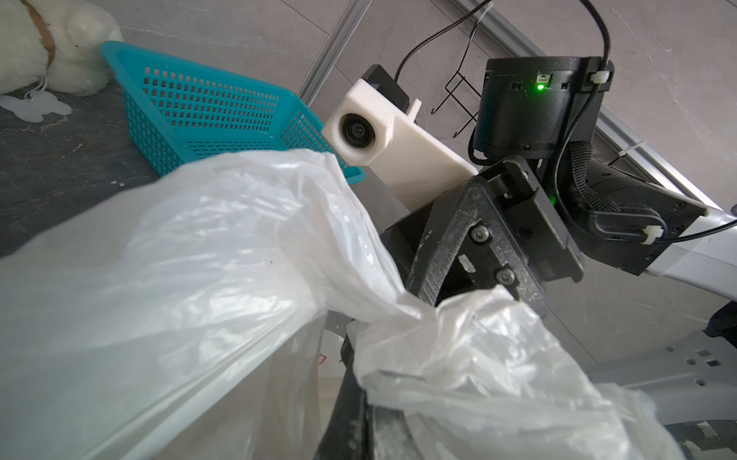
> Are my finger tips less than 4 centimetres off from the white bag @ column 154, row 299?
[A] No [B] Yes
A
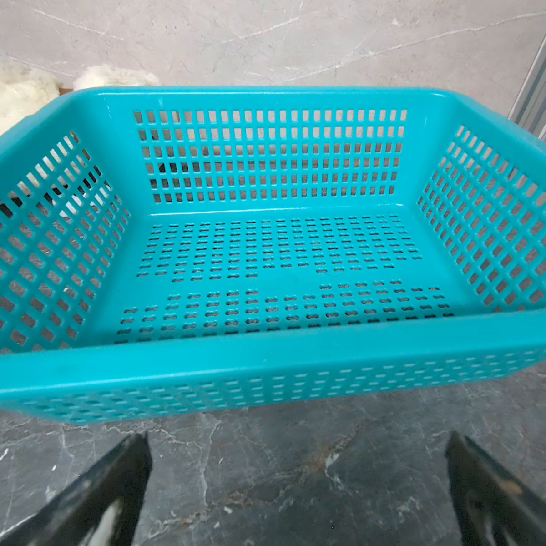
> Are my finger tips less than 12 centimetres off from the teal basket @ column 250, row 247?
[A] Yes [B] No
B
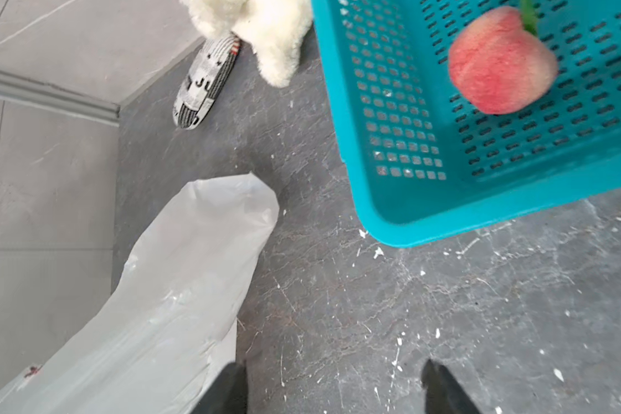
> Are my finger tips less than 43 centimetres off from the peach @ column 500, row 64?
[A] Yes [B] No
A
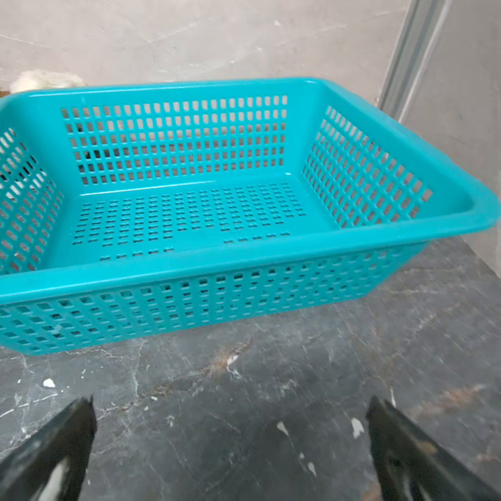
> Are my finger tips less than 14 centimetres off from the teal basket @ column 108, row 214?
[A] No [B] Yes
A
